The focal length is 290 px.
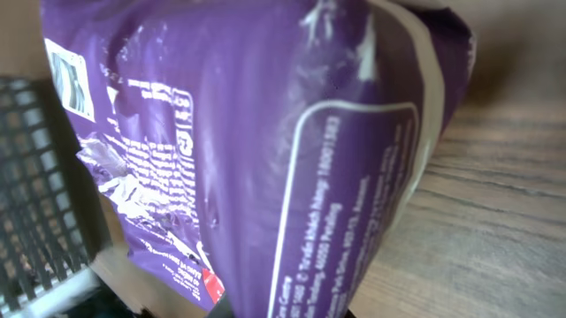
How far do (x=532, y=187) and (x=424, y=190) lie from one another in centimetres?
4.2

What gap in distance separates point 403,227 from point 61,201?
1.750 feet

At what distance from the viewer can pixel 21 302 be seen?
1.503 ft

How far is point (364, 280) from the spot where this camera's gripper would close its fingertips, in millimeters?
113

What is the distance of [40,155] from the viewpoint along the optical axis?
43.3 centimetres

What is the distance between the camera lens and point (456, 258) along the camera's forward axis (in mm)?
143

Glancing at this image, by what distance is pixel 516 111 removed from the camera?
0.114 meters

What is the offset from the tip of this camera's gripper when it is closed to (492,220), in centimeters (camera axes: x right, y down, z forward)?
(9.6, -0.6, 3.4)

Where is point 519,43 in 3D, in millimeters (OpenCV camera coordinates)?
(91, -43, 108)

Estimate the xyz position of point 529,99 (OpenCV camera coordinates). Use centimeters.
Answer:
(9.7, -2.3, 11.0)

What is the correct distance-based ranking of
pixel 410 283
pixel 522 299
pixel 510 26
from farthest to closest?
pixel 410 283, pixel 522 299, pixel 510 26

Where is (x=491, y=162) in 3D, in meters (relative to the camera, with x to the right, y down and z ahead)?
(0.092, 0.002, 0.123)

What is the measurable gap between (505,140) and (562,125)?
1.7 centimetres

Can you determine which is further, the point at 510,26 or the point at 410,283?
the point at 410,283

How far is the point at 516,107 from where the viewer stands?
11.4cm

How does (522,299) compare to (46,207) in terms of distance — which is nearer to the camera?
(522,299)

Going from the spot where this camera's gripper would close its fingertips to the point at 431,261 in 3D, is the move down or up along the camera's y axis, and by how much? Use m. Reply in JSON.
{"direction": "down", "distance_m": 0.020}

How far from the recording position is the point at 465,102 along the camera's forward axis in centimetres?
12.4

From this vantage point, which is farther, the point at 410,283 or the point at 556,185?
the point at 410,283

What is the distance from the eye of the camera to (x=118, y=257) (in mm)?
556

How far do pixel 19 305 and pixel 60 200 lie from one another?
0.574 ft

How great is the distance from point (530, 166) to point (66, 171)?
57.6cm

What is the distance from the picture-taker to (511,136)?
0.383 feet

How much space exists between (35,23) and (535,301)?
72.2 centimetres

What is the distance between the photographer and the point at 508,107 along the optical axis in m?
0.115

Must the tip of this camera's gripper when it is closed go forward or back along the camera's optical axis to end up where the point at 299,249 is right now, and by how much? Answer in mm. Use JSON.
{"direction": "back", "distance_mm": 34}

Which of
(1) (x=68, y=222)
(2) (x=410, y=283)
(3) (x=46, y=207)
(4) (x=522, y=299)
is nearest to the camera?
(4) (x=522, y=299)
